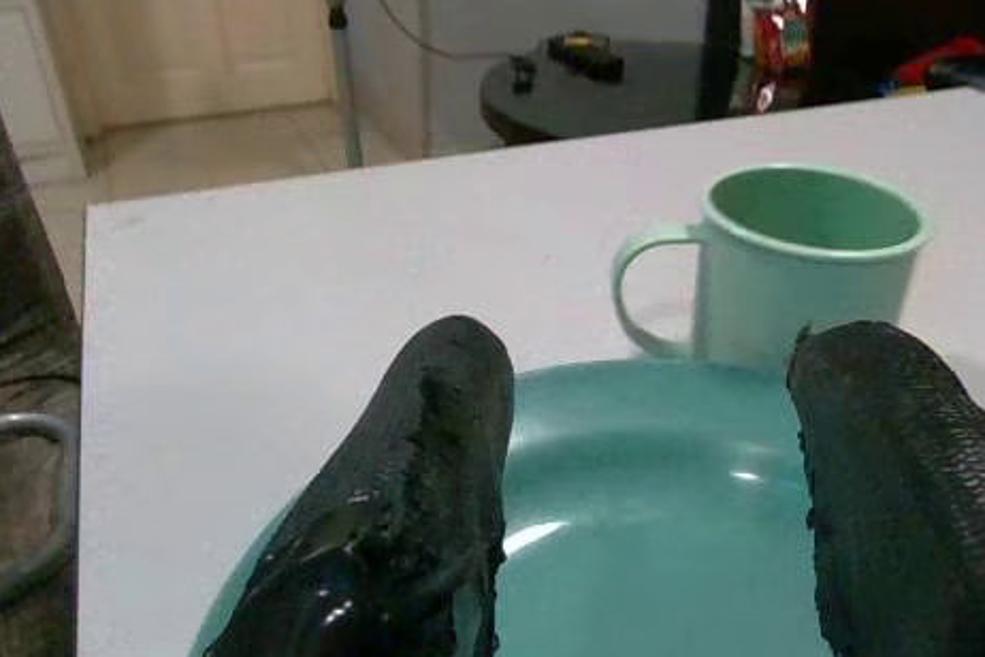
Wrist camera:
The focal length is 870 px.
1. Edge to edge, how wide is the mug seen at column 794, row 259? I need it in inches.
I'd say 3.9in.
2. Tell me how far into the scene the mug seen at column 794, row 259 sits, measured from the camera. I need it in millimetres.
About 283mm.
